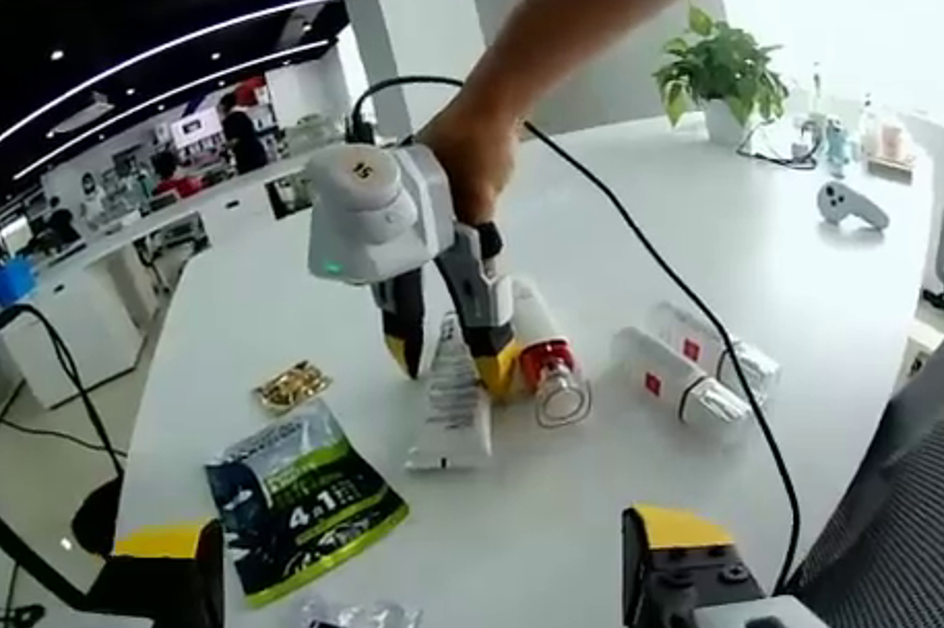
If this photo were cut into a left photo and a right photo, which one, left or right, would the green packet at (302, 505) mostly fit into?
left
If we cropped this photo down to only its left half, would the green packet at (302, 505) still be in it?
yes
